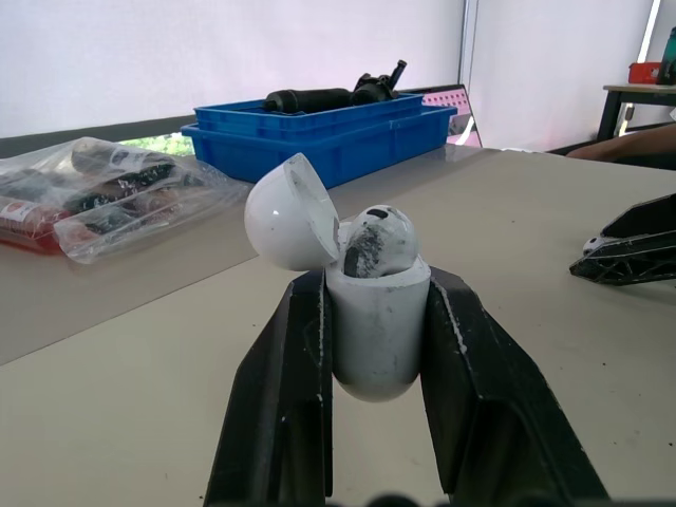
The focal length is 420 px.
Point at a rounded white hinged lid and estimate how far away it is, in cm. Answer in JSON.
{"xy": [289, 211], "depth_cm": 7.1}
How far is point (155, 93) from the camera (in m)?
0.714
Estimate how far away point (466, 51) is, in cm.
129.0
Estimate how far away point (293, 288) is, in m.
0.081
